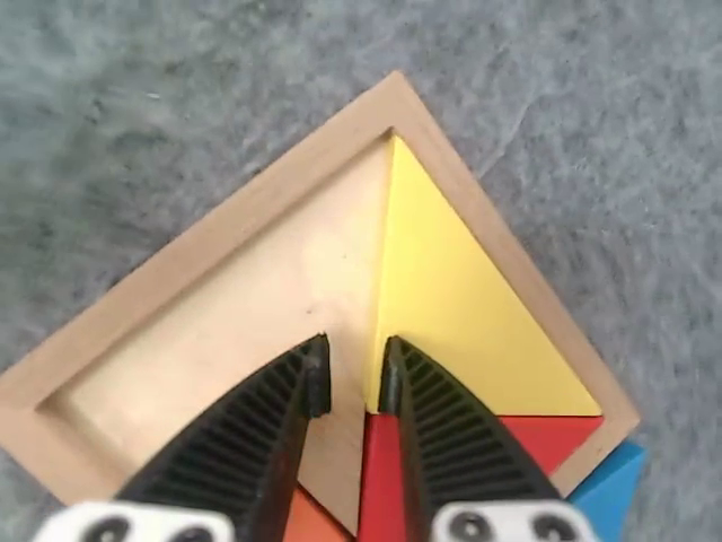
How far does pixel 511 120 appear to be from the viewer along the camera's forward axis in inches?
5.80

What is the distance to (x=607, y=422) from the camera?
0.506 ft

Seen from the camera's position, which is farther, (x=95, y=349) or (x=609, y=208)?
(x=609, y=208)

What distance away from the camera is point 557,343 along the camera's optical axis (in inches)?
5.86

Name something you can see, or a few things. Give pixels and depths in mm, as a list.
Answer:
- square wooden tray (226,233): 127 mm

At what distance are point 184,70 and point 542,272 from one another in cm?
11.2

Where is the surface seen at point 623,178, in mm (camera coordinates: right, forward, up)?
(82, 158, 26)

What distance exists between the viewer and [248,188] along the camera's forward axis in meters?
0.127

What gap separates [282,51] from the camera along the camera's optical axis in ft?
0.426

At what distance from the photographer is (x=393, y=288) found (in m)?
0.137

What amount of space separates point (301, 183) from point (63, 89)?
0.058m

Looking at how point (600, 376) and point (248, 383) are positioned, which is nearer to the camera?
point (248, 383)

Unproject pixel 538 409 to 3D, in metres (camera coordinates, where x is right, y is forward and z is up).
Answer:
(0.052, 0.147, -0.041)

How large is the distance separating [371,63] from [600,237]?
3.40 inches

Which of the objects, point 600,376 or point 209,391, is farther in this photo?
point 600,376

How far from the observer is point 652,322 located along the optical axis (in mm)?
164

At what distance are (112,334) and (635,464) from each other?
15.3 centimetres

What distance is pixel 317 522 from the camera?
136 mm
